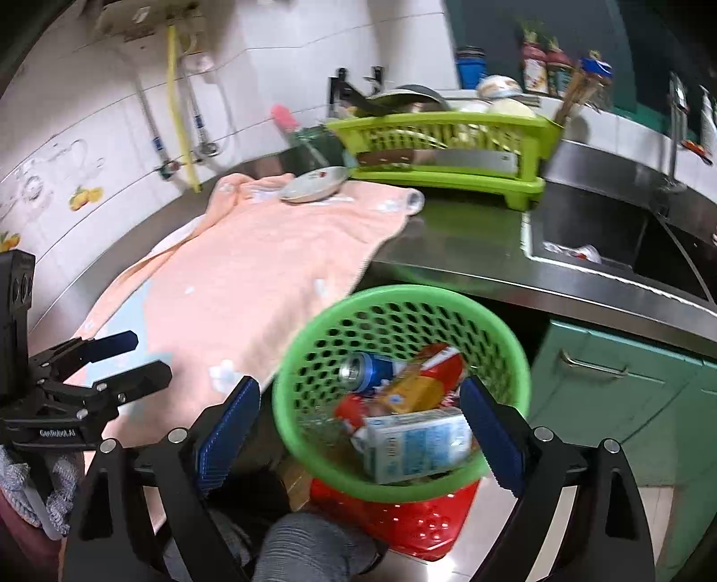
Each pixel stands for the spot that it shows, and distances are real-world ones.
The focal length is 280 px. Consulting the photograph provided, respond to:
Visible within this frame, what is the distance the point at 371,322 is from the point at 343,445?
17.6 centimetres

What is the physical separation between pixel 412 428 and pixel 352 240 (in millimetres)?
283

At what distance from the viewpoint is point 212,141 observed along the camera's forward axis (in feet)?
2.063

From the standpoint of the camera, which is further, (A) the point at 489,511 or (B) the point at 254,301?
(A) the point at 489,511

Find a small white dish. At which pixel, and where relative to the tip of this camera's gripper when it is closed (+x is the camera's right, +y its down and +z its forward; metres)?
(313, 183), offset (-0.115, -0.351, 0.531)

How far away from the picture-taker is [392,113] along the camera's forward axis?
0.405 metres

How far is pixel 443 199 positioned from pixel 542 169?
340 millimetres

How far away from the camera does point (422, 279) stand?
14.12 inches

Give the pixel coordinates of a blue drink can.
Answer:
(369, 371)

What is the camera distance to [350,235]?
42.1cm

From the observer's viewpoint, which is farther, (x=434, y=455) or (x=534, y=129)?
(x=534, y=129)

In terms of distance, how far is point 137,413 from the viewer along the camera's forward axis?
0.235 m

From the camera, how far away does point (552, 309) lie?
0.280 meters

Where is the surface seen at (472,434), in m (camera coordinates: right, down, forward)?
(0.123, 0.140, 0.253)

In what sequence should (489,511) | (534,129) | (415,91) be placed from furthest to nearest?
(489,511), (415,91), (534,129)

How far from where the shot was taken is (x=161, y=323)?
1.178 feet

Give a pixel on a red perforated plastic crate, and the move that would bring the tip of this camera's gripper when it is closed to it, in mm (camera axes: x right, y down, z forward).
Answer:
(403, 519), offset (72, 314, 212)

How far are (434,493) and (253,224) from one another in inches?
22.98

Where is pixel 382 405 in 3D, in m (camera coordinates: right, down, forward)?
(0.027, 0.115, 0.297)

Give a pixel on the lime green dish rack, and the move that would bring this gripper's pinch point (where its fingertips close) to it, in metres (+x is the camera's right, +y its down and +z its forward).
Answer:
(448, 143), offset (0.160, -0.321, 0.278)

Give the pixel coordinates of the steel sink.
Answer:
[596, 224]

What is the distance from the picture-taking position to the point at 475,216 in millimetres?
429
